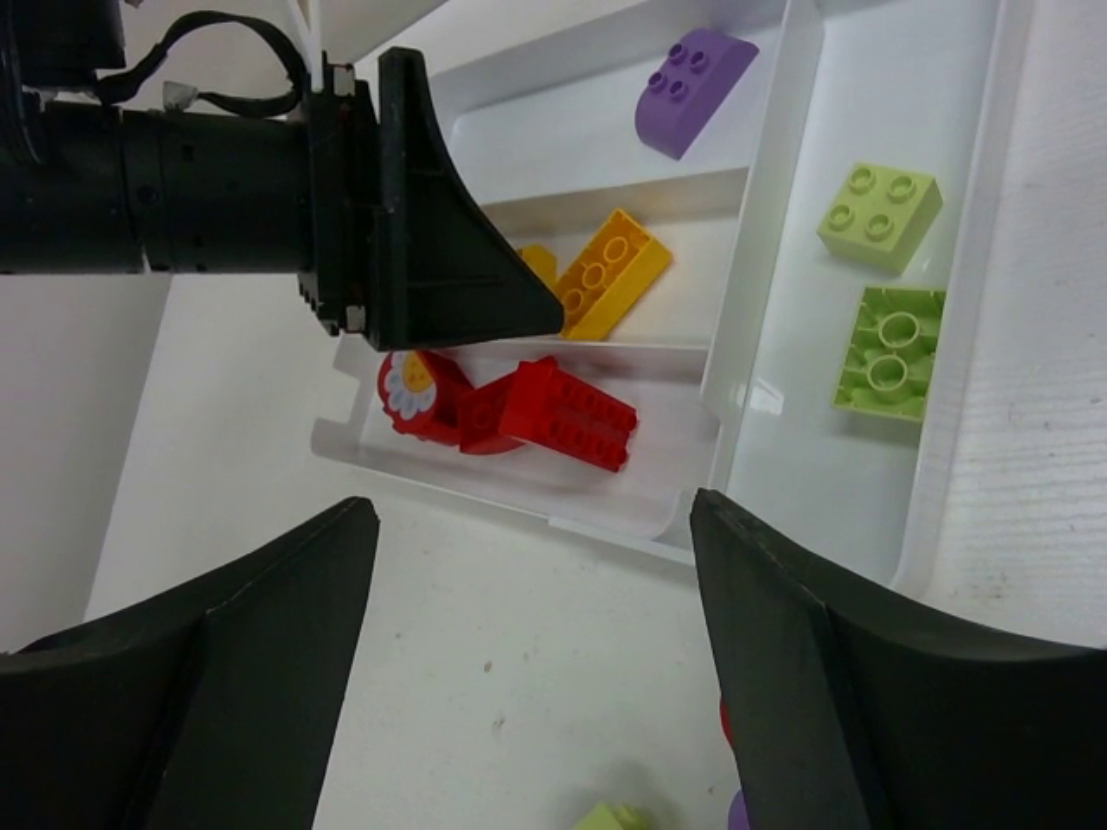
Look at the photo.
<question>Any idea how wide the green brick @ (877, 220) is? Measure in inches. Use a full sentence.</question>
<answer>Width-wise, the green brick @ (877, 220) comes in at 1.4in.</answer>
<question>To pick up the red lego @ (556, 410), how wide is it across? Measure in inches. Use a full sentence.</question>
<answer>For the red lego @ (556, 410), the width is 1.2in.</answer>
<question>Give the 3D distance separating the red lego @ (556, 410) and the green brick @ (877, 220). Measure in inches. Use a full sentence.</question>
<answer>The distance of the red lego @ (556, 410) from the green brick @ (877, 220) is about 5.6in.</answer>
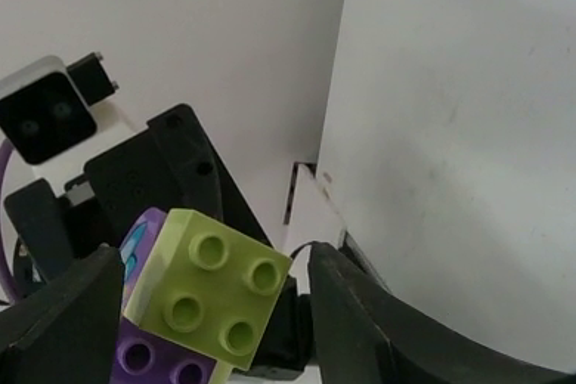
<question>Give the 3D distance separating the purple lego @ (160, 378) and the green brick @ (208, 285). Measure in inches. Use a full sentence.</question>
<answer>The distance of the purple lego @ (160, 378) from the green brick @ (208, 285) is about 1.3in.</answer>
